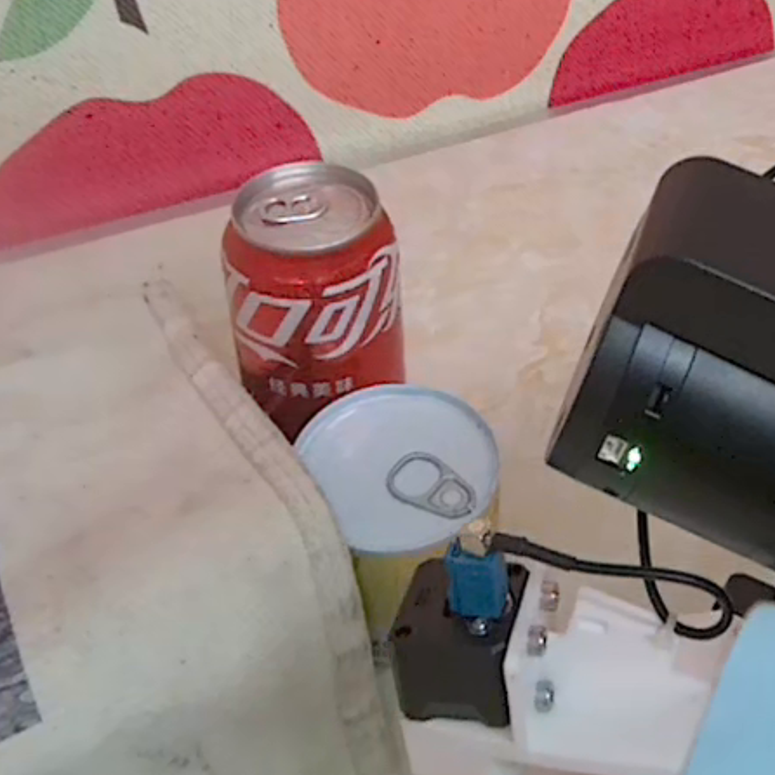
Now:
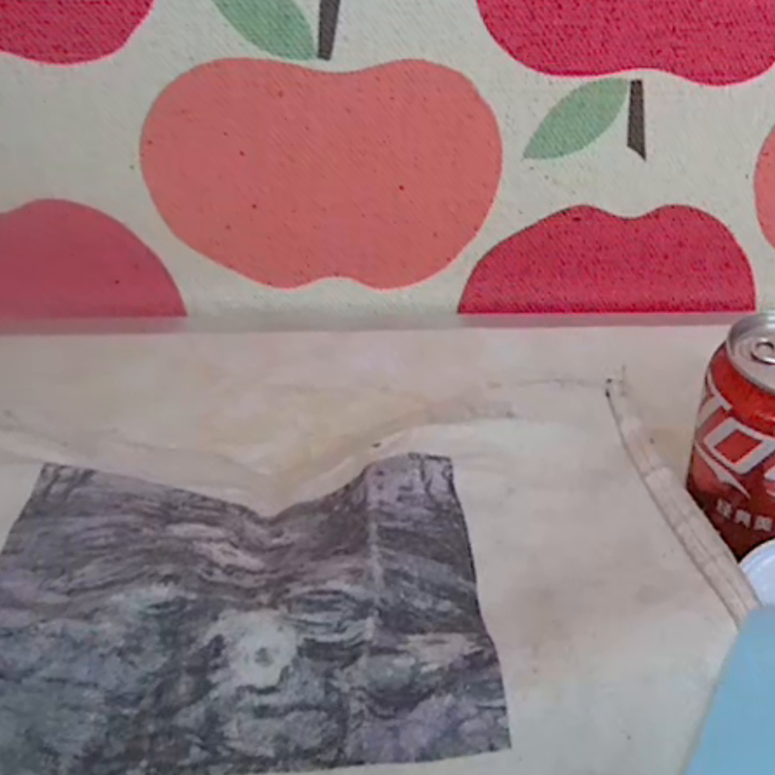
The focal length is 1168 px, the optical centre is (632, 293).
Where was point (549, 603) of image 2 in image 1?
[79, 549]
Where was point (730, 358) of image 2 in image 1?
[240, 230]
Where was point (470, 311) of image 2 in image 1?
out of view
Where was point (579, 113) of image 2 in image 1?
out of view
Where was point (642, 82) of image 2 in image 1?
out of view
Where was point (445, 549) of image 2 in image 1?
out of view
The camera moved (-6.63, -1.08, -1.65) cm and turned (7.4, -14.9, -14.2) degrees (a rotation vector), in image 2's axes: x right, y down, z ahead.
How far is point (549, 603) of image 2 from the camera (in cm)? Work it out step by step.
In image 1: (79, 549)
Lens distortion: small, but non-square pixels can throw off triangulation
Depth by eye ≈ 41.0 cm
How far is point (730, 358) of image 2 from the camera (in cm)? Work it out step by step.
In image 1: (240, 230)
Lens distortion: small
Without the rotation = (240, 230) rotated by (-7.4, 14.9, 14.2) degrees = (563, 327)
Shift in x = 563 − 730 = -167 px
Pixels from centre = 563 − 632 = -69 px
Depth = (focal length × move right − pixels from centre × move ahead) ÷ shift = (1168 × (-6.63) − (-69) × (-1.65)) ÷ (-167) = (-7743.84 − 113.85) ÷ (-167) = -7857.69 ÷ (-167) = 47.1 cm
